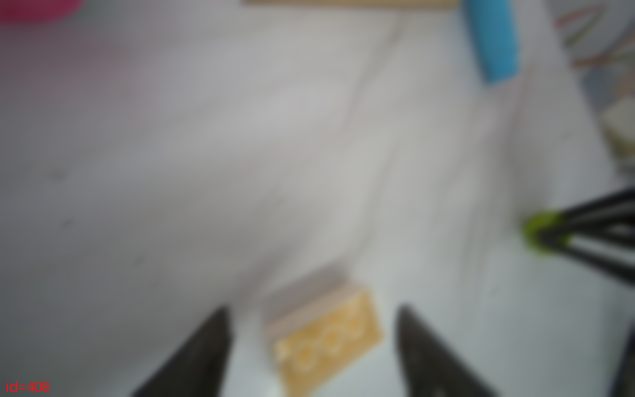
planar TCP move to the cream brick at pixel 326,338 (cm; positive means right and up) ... +0.6, -3.3
